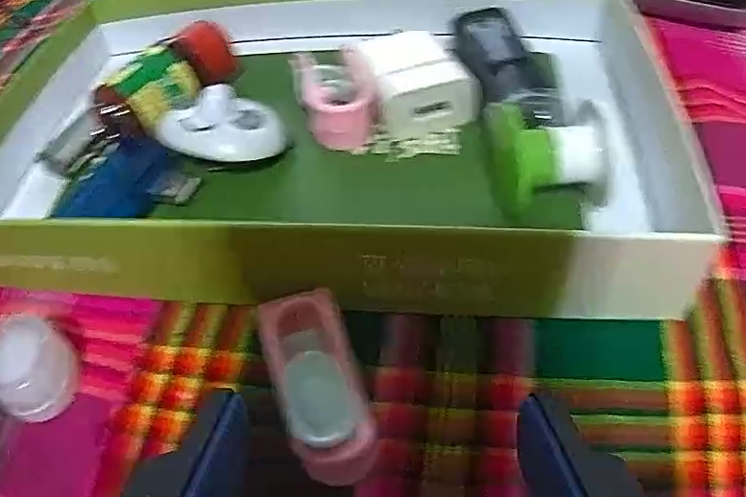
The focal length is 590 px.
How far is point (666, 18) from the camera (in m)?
0.252
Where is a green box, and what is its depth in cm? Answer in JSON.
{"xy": [639, 256], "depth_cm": 13.0}
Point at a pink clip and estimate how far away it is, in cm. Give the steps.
Position in the image: (309, 352)
Opposite edges: (291, 297), (349, 485)
Size in the image = √((349 - 291)² + (485 - 297)²) = 197 px
Real size ≈ 4.6 cm
Distance = focal length · real size / size in the image = 590 · 4.6 / 197 = 13.8 cm
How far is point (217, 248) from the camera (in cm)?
14.4
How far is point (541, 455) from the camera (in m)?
0.100
